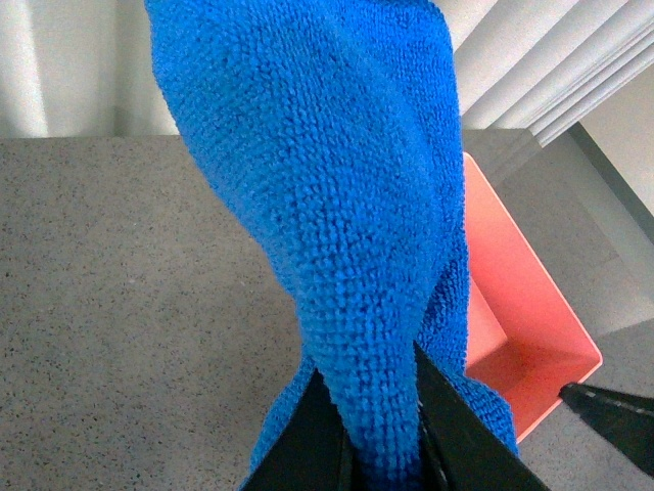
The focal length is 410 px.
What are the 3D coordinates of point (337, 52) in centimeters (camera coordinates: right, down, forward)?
(0.3, -4.8, 9.8)

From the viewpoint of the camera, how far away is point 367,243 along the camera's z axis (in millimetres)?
72

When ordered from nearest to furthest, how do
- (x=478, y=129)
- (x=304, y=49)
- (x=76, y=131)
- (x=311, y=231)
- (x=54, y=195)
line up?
(x=311, y=231), (x=304, y=49), (x=54, y=195), (x=76, y=131), (x=478, y=129)

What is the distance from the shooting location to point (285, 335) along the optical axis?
44.5cm

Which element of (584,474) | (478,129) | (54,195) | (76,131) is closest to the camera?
(54,195)

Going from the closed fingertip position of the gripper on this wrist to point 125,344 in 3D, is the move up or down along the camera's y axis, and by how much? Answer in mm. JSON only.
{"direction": "down", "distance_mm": 62}

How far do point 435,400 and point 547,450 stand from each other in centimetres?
59.2

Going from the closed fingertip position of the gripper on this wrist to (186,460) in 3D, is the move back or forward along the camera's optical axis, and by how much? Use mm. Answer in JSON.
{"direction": "forward", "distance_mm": 240}

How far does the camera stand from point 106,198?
0.427m

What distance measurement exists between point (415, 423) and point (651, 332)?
40.68 inches

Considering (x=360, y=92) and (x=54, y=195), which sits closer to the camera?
(x=360, y=92)

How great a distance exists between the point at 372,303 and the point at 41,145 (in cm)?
48.3

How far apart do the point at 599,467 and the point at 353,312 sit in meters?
0.693

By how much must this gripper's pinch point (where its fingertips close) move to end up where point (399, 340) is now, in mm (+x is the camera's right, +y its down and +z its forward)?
(3, -6, -32)

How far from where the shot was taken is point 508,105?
32.99 inches

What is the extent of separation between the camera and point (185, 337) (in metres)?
0.393

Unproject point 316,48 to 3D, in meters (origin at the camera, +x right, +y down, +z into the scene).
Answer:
(-0.002, -0.048, 0.095)

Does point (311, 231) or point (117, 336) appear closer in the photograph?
point (311, 231)

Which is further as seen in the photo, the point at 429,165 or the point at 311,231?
the point at 429,165

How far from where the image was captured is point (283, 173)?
0.249ft

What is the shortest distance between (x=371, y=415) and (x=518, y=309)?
0.567 metres

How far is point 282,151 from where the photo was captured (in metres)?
0.078

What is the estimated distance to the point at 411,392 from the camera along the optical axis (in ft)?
0.227

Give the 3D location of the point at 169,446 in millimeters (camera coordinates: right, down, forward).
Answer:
(-133, 165, 342)

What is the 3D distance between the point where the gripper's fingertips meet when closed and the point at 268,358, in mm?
339

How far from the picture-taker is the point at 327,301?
0.068m

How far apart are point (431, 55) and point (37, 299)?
0.372 metres
